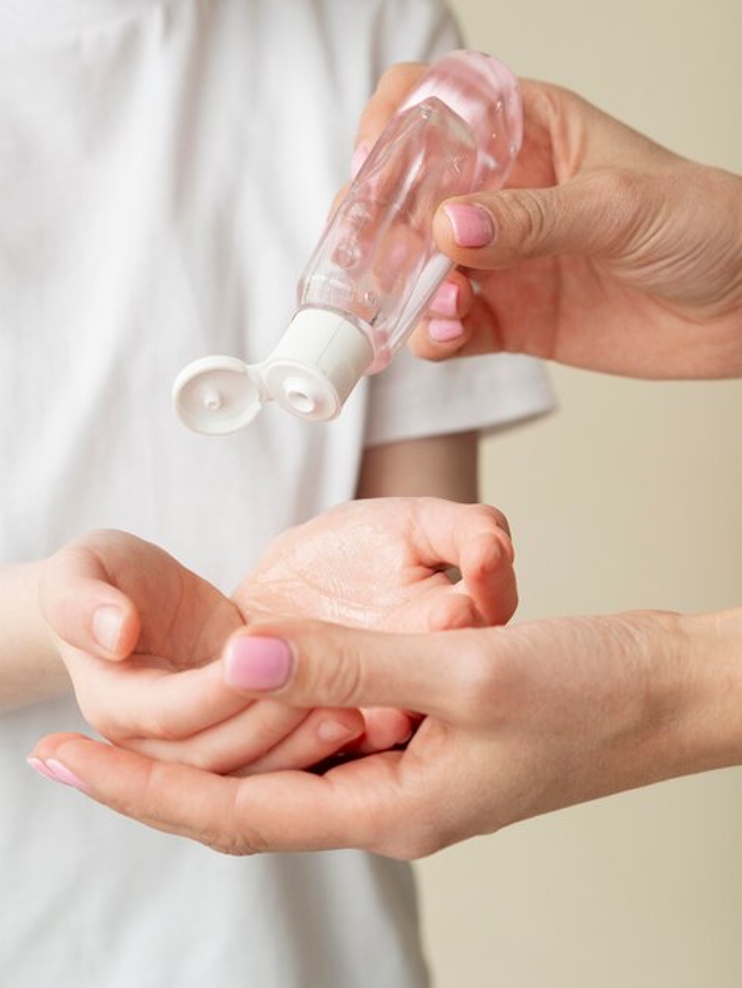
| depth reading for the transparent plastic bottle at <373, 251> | 61.7 cm |
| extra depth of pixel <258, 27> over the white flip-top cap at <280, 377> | 15.1 cm |
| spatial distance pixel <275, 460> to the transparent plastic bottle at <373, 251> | 11.5 cm |
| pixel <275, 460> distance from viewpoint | 71.5 cm |
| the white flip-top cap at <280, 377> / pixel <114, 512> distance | 12.9 cm |
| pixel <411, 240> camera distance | 63.2 cm |
